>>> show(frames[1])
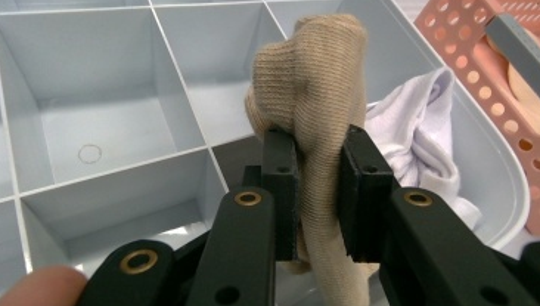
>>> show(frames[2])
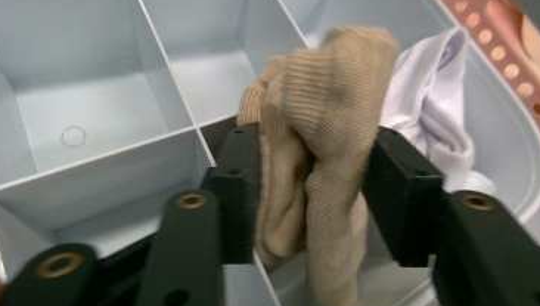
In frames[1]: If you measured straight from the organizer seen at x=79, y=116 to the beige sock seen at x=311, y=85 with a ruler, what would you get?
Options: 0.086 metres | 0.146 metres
0.146 metres
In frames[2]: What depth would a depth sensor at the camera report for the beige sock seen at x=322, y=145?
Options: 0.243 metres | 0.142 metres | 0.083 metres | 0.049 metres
0.083 metres
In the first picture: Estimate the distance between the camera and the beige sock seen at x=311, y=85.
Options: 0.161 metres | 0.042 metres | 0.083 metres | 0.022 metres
0.083 metres
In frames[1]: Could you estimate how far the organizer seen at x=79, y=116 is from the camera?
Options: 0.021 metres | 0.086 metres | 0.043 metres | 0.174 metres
0.174 metres
